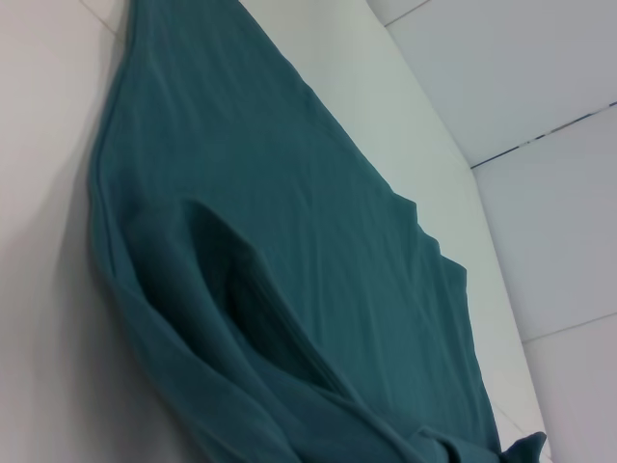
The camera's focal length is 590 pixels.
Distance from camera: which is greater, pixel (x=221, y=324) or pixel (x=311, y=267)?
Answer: pixel (x=311, y=267)
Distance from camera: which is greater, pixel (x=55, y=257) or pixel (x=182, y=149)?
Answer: pixel (x=182, y=149)
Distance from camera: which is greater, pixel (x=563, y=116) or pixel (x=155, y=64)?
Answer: pixel (x=563, y=116)
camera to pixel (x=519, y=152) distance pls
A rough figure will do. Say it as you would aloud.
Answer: forty-four inches
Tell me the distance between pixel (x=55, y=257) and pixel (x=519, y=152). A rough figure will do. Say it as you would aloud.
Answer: forty-one inches
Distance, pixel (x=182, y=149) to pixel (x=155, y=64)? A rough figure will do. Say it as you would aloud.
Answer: two inches
